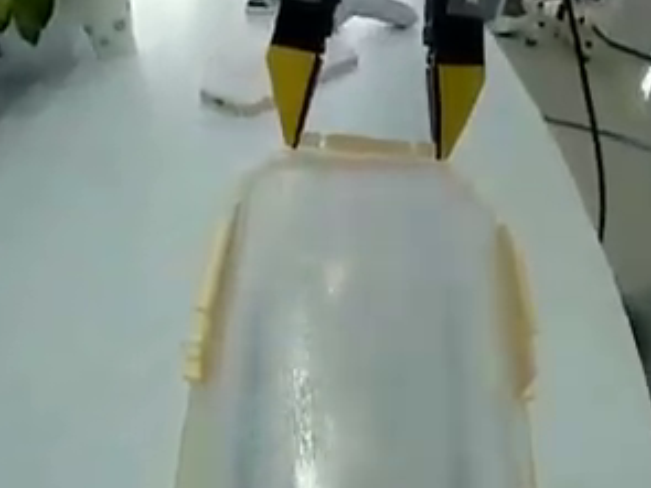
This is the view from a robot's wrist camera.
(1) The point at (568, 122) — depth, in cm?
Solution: 186.1cm
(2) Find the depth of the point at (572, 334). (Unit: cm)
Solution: 24.5cm
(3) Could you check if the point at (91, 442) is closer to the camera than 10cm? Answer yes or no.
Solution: no
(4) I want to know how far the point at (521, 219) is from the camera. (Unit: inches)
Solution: 12.1in
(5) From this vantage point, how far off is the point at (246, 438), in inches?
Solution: 6.7in
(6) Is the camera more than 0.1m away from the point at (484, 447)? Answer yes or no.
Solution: yes
